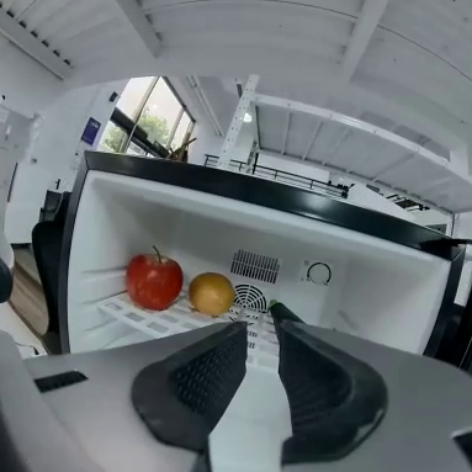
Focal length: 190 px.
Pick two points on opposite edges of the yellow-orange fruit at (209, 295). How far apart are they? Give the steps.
Actual size ≈ 6.7 cm
Edges: (187, 295), (234, 295)
Size in the image = 234 - 187 = 47 px
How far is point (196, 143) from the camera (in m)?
6.307
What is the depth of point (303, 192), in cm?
13.8
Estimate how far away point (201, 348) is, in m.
0.072
